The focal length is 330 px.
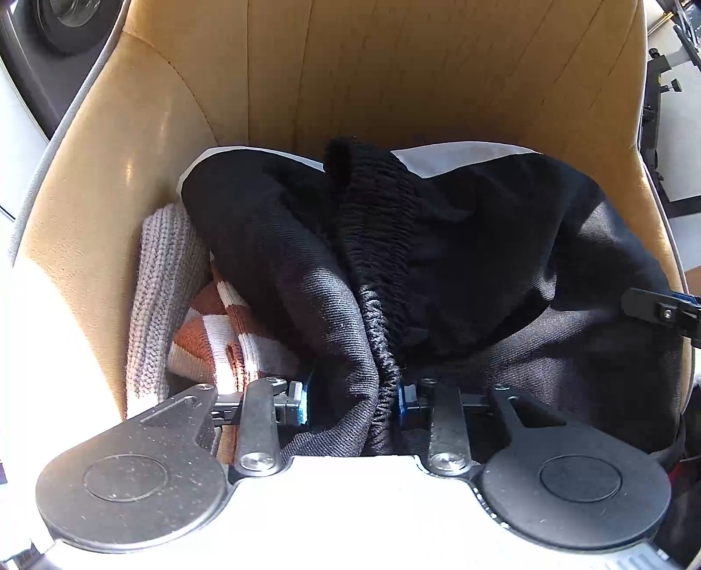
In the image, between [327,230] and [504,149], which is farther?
[504,149]

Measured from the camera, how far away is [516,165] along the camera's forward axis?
19.1cm

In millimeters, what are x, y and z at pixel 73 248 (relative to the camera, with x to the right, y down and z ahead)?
(-123, -18, 103)

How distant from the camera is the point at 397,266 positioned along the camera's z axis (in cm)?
14.8

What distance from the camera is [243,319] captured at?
4.94 inches

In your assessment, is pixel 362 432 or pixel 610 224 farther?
pixel 610 224

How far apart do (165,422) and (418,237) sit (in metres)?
0.141

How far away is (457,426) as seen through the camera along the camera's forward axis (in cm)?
7.5

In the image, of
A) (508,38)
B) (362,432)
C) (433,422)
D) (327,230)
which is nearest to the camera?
(433,422)

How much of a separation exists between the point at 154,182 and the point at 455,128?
254 millimetres

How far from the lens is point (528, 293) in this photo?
0.515 feet

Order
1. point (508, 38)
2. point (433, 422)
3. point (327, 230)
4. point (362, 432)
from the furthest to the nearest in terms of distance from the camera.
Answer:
point (508, 38)
point (327, 230)
point (362, 432)
point (433, 422)

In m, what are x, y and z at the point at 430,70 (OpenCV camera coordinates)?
(0.062, -0.177, 0.216)

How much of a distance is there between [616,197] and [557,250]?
0.178m

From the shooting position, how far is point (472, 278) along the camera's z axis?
0.167 metres

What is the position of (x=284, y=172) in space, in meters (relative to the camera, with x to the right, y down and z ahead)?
(-0.034, -0.058, 0.152)

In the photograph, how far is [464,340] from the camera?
0.524ft

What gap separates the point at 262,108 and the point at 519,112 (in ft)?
0.769

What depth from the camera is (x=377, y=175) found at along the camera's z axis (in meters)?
0.148

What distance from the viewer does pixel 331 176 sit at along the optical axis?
0.505 ft

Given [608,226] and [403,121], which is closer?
[608,226]

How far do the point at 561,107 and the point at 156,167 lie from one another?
34.9 centimetres

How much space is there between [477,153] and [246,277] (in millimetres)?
170
